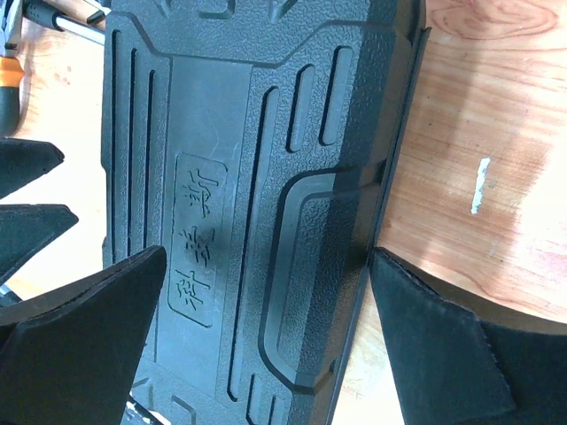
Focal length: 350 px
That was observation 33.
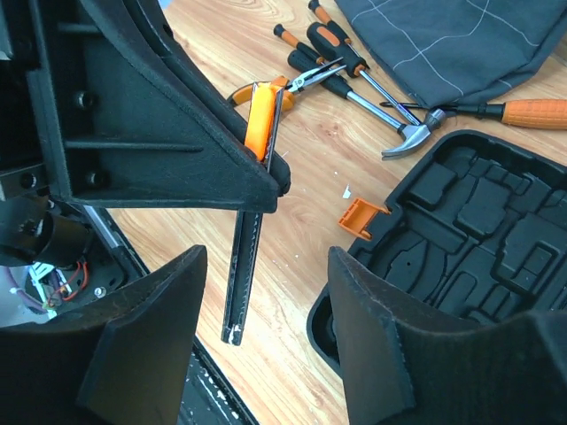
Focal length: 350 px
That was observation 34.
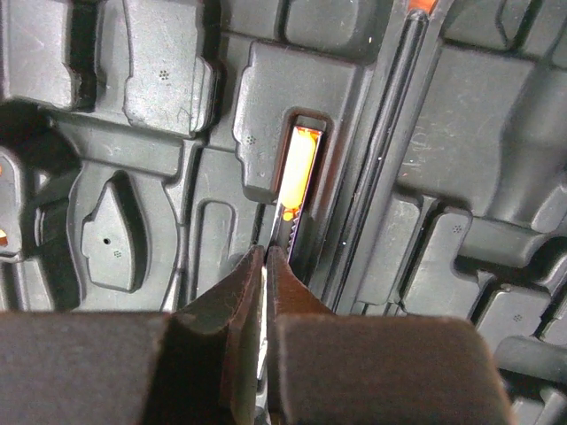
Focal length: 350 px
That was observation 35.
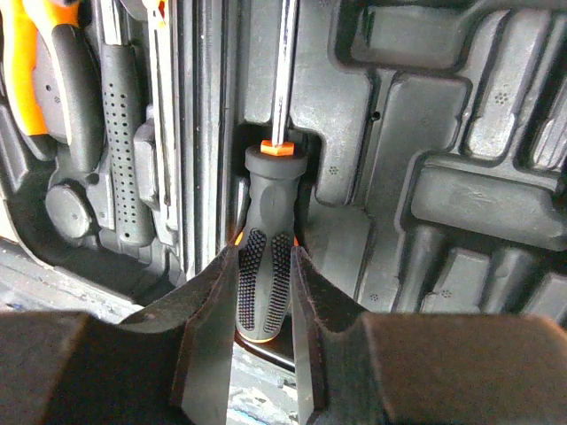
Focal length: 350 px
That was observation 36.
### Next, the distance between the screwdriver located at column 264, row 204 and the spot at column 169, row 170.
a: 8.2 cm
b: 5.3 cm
b

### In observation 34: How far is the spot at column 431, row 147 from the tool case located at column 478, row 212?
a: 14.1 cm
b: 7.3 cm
b

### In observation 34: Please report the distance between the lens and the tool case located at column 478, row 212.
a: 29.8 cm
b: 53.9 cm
a

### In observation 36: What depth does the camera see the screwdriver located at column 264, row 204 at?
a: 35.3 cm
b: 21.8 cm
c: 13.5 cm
c

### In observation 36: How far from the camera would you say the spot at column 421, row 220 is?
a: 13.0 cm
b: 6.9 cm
a

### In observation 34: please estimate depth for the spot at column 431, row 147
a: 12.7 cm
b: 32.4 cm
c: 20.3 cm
b

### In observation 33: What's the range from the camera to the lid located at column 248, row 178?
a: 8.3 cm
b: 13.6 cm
b

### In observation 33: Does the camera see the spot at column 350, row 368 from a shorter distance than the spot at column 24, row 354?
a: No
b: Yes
a

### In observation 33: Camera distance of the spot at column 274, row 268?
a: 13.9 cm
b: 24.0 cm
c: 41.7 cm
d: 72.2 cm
a

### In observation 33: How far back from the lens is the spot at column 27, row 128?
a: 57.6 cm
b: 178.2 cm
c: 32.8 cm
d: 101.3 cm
c

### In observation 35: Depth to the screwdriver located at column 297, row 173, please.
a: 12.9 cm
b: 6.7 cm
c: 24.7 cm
a

